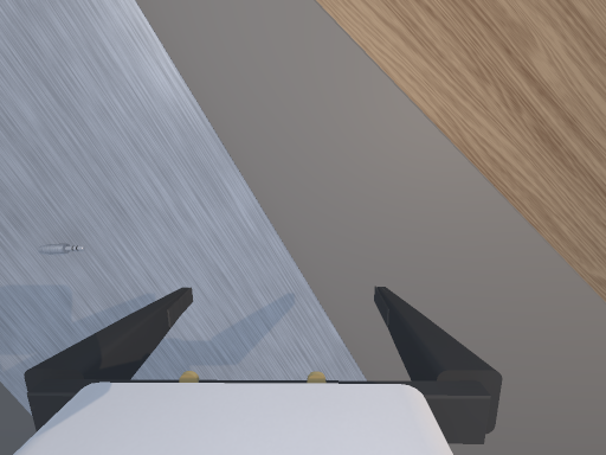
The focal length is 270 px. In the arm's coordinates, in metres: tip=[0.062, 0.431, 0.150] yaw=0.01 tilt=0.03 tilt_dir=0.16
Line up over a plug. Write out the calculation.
Plug: pixel (58, 248)
Where the gripper would land: (288, 255)
Offset right in the image ≈ -0.177 m
Offset up in the image ≈ 0.011 m
Image right, in the arm's axes = (cos(yaw), sin(yaw)) = (cos(0.01), sin(0.01)) = (1.000, 0.010)
Image up, in the arm's axes = (-sin(yaw), cos(yaw)) = (-0.010, 1.000)
Move = offset right × image right + offset up × image up = -0.177 × (1.000, 0.010) + 0.011 × (-0.010, 1.000) = (-0.177, 0.009) m
Goal = tip + move = (0.062, 0.431) + (-0.177, 0.009) = (-0.115, 0.440) m
Distance to move = √((-0.177)² + 0.009²) = 0.177 m
Already lined up (within 0.02 m)? 0.177 ≥ 0.02, so no
